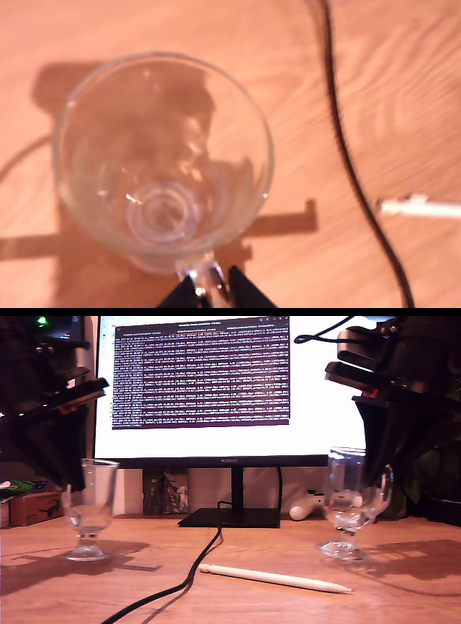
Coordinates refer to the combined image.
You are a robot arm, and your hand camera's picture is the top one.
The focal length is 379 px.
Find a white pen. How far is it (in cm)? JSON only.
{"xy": [423, 208], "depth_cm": 24.4}
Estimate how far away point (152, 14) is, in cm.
23.4
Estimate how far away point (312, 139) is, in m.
0.242
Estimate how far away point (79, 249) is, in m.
0.214
